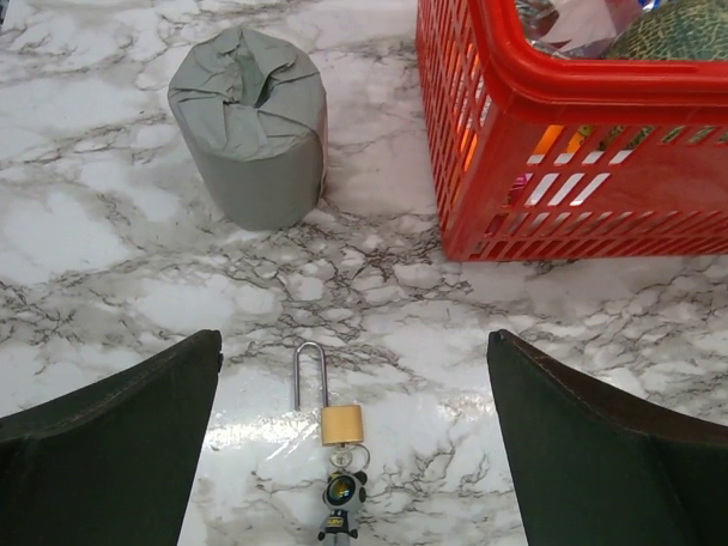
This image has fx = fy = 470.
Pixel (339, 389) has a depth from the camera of 35.8 cm.
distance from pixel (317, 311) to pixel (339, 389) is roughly 6.5 cm
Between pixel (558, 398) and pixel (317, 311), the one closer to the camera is pixel (558, 398).
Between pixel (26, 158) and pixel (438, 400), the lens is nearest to pixel (438, 400).
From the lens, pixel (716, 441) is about 6.1 cm away.
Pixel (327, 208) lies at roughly 41.8 cm from the camera.
